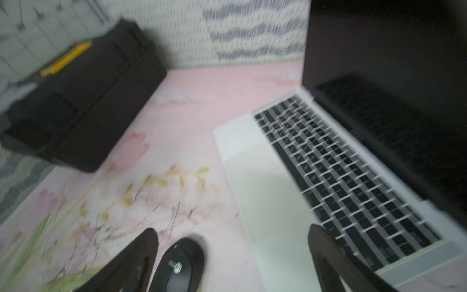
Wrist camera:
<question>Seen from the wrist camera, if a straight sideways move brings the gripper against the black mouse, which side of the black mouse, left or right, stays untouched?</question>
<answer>left</answer>
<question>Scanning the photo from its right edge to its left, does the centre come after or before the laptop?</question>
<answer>after</answer>
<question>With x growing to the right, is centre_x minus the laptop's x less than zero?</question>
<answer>yes</answer>
